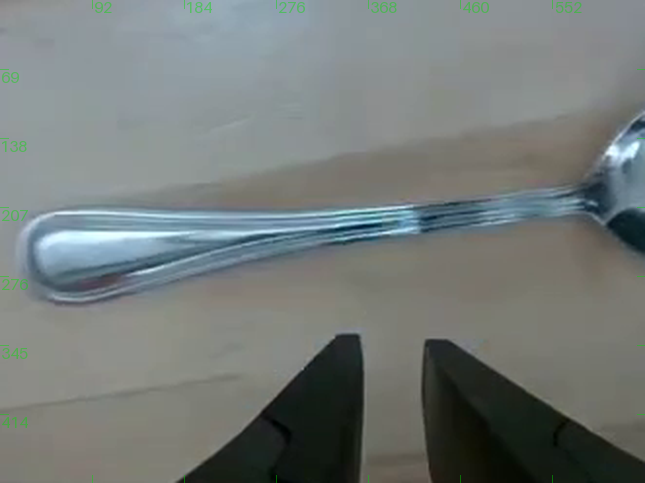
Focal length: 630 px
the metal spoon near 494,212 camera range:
5.1 inches
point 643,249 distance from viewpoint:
4.9 inches
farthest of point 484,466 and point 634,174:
Point 634,174
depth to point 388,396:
5.4 inches
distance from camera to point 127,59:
5.2 inches
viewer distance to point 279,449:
2.6 inches
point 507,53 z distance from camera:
5.0 inches
